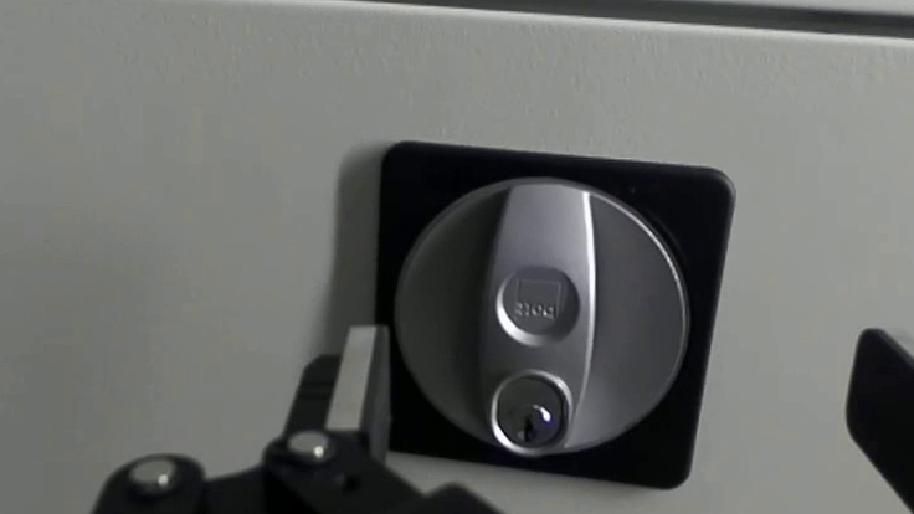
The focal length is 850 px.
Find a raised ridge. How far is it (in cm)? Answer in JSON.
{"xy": [544, 229], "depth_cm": 21.8}
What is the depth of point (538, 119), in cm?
22.5
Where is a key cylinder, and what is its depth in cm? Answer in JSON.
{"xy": [533, 411], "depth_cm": 22.3}
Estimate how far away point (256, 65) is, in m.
0.24
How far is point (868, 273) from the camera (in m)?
0.22
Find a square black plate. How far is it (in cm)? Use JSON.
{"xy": [689, 216], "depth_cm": 21.8}
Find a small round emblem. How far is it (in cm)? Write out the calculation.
Position in the image: (539, 303)
Opposite edges: (501, 302), (576, 302)
Size in pixels = 576 − 501 = 75 px
Physical size ≈ 1.9 cm
Distance = focal length × physical size ÷ size in pixels = 850 × 1.9 ÷ 75 = 21.5 cm
